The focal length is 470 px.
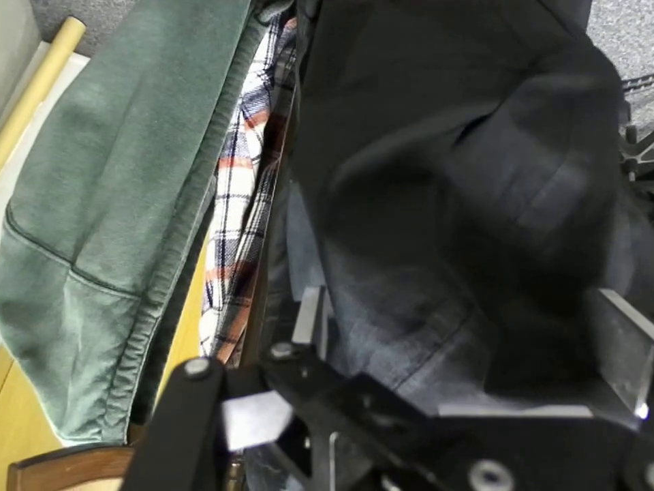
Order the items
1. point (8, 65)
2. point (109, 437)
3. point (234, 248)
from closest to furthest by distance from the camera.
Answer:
1. point (109, 437)
2. point (234, 248)
3. point (8, 65)

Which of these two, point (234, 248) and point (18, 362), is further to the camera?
point (234, 248)

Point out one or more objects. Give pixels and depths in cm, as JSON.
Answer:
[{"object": "grey-green garment", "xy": [115, 170], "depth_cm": 36.6}, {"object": "plaid shirt", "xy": [235, 198], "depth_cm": 47.2}]

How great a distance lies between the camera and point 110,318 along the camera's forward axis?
347 millimetres

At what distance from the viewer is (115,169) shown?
0.367 m

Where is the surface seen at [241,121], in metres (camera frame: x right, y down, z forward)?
(-0.085, -0.125, 0.477)

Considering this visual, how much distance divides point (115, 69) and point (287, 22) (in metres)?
0.196

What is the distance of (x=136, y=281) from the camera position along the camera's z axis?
35.5cm

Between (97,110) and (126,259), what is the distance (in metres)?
0.120

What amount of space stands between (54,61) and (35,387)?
226.3cm

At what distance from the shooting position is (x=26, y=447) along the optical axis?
1900 mm

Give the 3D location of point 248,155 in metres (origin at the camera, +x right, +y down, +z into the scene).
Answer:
(-0.077, -0.091, 0.476)

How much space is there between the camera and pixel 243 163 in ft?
1.560

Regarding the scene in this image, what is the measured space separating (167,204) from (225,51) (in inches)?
5.26

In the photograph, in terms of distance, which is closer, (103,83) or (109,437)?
(109,437)

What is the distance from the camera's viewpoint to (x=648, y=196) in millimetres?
1743

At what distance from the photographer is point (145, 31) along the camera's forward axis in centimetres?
36.8

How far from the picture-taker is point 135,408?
0.367 m
